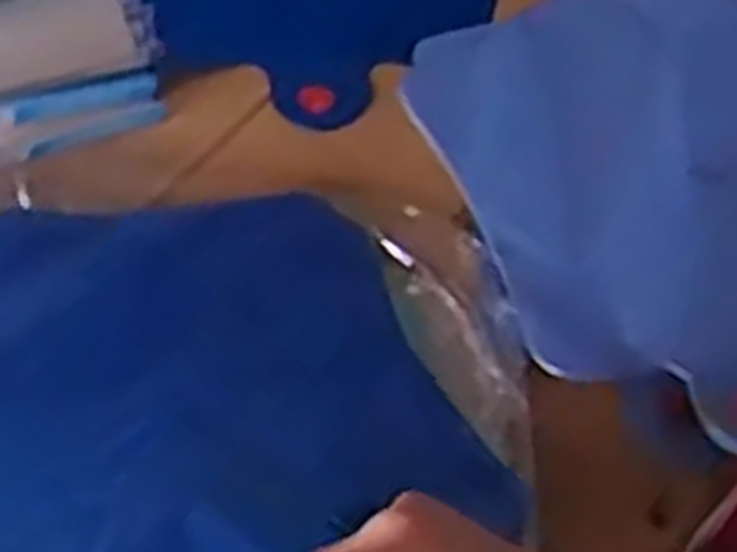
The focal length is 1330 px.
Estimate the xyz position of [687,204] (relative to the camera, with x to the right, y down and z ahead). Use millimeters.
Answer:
(139, -31, 580)

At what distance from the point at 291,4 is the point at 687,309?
0.419m

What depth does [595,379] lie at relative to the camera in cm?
52.3

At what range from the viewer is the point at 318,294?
0.515 meters

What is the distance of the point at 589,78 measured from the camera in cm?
60.6

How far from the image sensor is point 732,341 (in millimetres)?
536

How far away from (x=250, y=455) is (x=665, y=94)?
272mm

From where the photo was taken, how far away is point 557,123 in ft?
1.930

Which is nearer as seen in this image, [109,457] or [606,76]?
[109,457]

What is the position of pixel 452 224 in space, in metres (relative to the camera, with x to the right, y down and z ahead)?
(0.036, -0.022, 0.562)

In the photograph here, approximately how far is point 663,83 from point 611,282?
0.389 feet

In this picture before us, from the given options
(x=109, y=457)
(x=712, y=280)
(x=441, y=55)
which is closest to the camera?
(x=109, y=457)

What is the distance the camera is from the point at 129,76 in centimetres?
56.1

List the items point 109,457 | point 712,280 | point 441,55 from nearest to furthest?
point 109,457 → point 712,280 → point 441,55

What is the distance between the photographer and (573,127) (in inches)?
23.25

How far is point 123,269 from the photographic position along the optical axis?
0.506 meters

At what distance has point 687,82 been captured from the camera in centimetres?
62.0

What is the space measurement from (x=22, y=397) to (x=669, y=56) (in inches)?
13.40

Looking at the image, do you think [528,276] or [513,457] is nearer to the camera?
[513,457]

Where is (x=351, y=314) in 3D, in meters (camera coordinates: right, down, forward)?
(-0.007, 0.015, 0.515)

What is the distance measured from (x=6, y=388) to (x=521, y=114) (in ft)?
0.838

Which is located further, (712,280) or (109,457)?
(712,280)

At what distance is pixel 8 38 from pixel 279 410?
218 millimetres
